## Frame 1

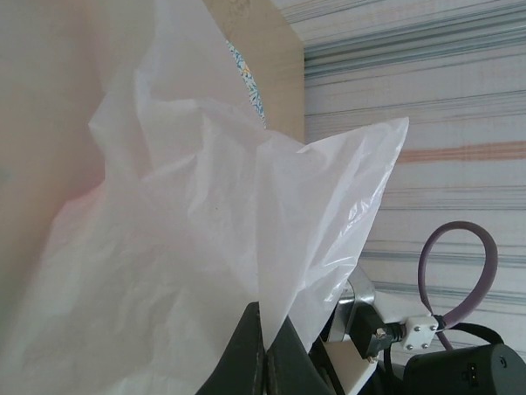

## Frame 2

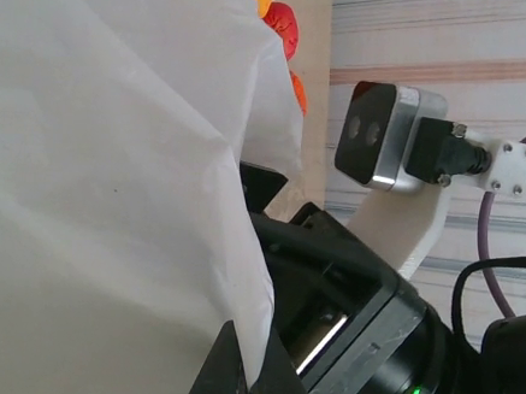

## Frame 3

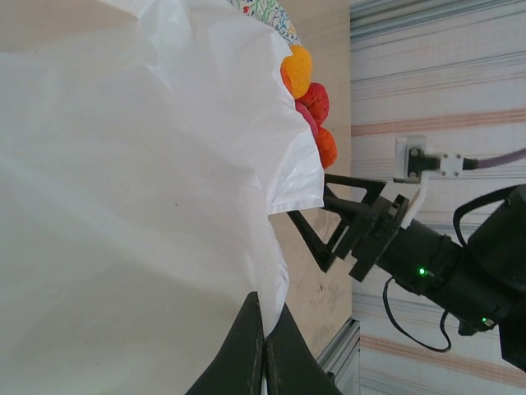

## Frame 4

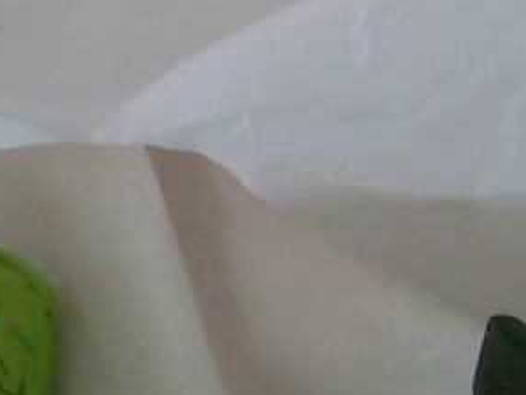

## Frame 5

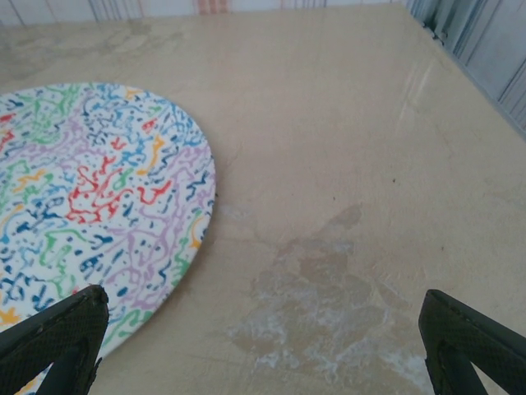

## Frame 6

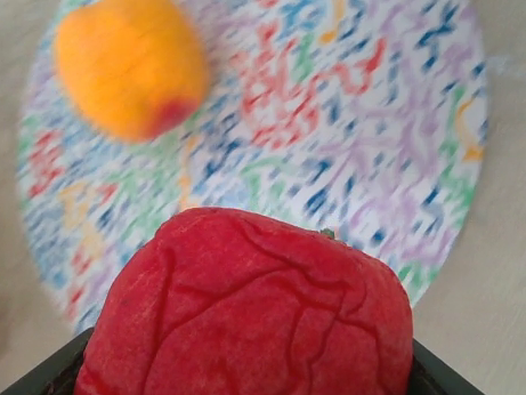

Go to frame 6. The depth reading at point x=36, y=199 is 10.3 inches.
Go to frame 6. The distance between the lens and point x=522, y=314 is 6.4 inches.
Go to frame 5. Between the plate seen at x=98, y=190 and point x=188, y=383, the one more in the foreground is point x=188, y=383.
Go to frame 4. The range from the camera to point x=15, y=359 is 8.2 inches.
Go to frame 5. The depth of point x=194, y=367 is 6.2 inches.
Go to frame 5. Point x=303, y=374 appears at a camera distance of 6.1 inches.
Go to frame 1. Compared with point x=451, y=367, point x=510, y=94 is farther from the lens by 18.7 inches.
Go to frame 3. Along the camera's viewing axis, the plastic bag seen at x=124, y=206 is 9.5 inches out.
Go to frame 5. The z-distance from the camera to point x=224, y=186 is 9.0 inches.
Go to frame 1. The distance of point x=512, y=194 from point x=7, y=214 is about 31.9 inches.
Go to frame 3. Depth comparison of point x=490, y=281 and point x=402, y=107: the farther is point x=402, y=107.
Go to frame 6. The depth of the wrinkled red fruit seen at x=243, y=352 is 2.7 inches.
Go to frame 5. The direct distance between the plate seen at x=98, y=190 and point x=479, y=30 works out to 16.7 inches.
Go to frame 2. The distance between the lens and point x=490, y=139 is 6.8 inches.
